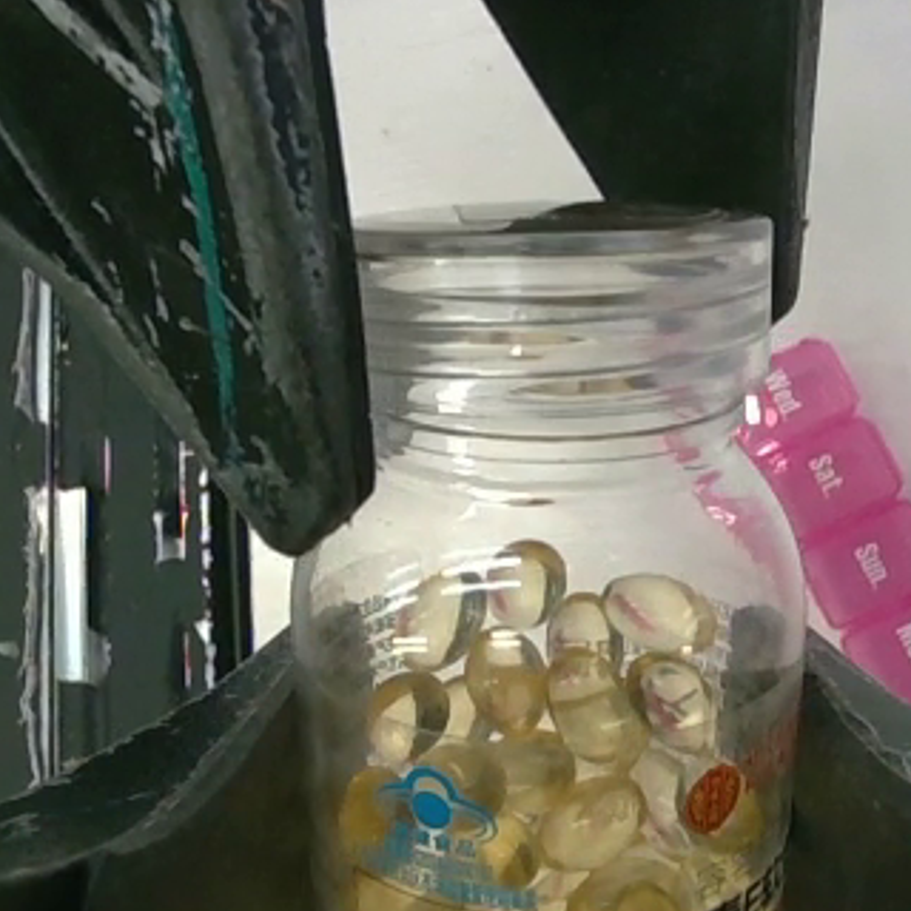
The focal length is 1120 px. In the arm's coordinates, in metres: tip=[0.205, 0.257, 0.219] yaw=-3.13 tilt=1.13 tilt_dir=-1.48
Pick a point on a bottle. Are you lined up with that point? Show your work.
Bottle: pixel (550, 633)
Going straight down, the gripper lands at: (552, 621)
Error right in the image ≈ 0.010 m
Error up in the image ≈ -0.008 m
Image right, in the arm's axes = (cos(yaw), sin(yaw)) = (cos(-3.13), sin(-3.13)) = (-1.000, -0.012)
Image up, in the arm's axes = (-sin(yaw), cos(yaw)) = (0.012, -1.000)
Move = error right * image right + error up * image up = 0.010 * (-1.000, -0.012) + (-0.008) * (0.012, -1.000) = (-0.010, 0.008) m
Target = tip + move = (0.205, 0.257) + (-0.010, 0.008) = (0.195, 0.265) m
Distance to move = sqrt((-0.010)^2 + 0.008^2) = 0.013 m
Lined up (within 0.02 m)? 0.013 < 0.02, so yes
